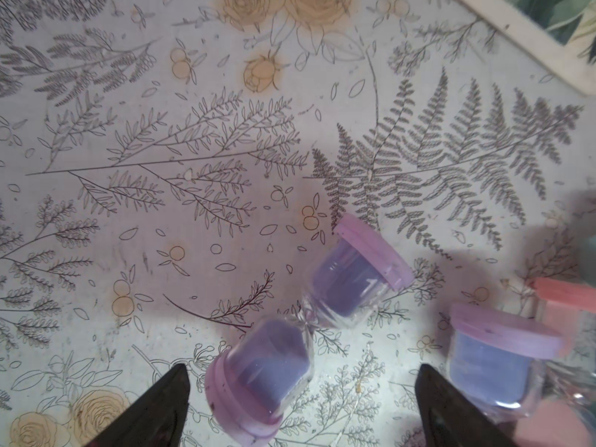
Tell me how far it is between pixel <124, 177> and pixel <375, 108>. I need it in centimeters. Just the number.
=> 14.4
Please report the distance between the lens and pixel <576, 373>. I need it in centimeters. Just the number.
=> 13.1
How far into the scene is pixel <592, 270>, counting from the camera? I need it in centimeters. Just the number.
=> 12.6
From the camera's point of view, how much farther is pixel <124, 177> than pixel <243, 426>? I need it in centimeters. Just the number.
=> 4.4
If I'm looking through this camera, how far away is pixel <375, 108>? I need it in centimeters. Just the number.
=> 13.8
